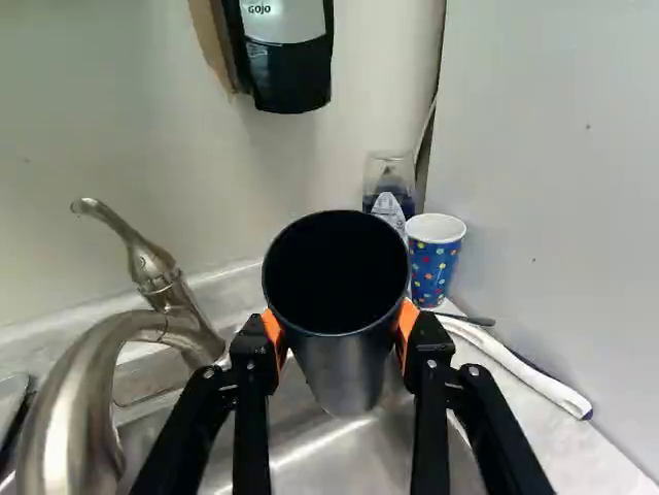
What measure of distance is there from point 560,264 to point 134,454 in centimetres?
58.4

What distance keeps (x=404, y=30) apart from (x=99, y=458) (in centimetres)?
52.3

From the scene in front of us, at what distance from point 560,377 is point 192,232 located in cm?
52.6

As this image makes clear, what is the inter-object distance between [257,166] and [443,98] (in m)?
0.280

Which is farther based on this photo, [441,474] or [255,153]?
[255,153]

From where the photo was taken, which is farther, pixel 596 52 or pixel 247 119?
pixel 247 119

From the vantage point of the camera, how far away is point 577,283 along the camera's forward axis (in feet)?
0.809

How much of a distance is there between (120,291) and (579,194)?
1.947 feet

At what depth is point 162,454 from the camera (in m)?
0.085

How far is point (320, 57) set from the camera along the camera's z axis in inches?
9.72

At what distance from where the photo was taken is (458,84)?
31.1 cm

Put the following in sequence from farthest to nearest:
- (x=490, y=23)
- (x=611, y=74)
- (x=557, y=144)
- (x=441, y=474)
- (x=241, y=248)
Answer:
(x=241, y=248), (x=490, y=23), (x=557, y=144), (x=611, y=74), (x=441, y=474)

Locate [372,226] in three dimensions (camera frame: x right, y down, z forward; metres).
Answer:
(0.019, -0.018, 0.140)

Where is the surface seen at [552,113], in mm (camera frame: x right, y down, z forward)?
(201, -136, 227)

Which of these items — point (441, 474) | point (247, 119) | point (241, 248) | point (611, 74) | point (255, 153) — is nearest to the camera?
point (441, 474)

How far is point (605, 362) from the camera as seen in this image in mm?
237

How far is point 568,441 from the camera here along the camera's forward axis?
250mm

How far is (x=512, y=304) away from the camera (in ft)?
1.061

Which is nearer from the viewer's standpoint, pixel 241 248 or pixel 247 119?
pixel 247 119

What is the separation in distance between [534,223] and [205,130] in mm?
413

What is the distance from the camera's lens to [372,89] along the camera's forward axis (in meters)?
0.365

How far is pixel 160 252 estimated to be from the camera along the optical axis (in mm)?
278

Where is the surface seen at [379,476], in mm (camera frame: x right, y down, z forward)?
(65, 356, 394)
